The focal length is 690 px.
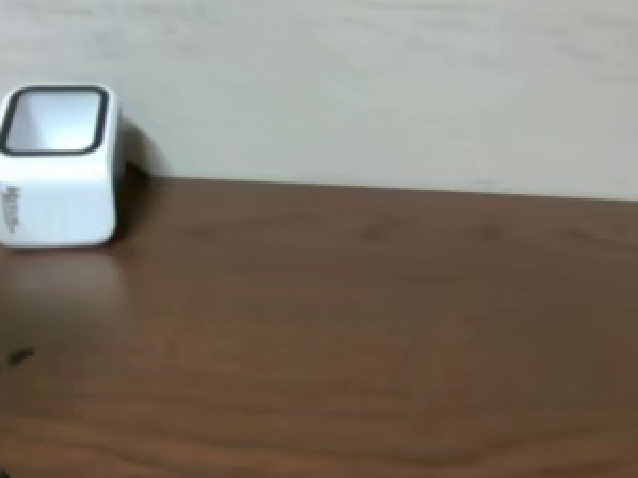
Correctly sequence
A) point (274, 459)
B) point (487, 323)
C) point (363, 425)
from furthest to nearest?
1. point (487, 323)
2. point (363, 425)
3. point (274, 459)

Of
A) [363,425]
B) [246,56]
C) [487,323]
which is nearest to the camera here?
[363,425]

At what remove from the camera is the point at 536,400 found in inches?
14.40

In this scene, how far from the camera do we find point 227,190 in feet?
1.958

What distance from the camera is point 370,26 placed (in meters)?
0.539

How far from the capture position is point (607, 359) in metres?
0.397

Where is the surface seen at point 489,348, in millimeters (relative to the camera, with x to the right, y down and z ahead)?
(102, 66, 405)

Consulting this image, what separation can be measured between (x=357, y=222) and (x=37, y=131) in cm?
24.5

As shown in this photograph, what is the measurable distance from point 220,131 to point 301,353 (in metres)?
0.256

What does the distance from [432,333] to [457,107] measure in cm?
22.2

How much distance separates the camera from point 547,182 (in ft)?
1.914

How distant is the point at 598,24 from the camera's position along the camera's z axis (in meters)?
0.520

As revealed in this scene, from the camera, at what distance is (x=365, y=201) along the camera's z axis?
58.4cm

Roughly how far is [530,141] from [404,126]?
0.105 m

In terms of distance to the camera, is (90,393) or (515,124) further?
(515,124)

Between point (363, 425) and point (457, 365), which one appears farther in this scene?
point (457, 365)

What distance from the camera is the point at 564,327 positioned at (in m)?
0.426

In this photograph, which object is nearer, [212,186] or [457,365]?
[457,365]

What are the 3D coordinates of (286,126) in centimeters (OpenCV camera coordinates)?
(-2.5, -9.2, 58.3)

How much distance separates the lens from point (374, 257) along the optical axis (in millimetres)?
500

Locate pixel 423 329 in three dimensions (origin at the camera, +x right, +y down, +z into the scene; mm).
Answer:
(65, 56, 422)

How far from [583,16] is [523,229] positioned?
0.545 feet

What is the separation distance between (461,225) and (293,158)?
0.154 m
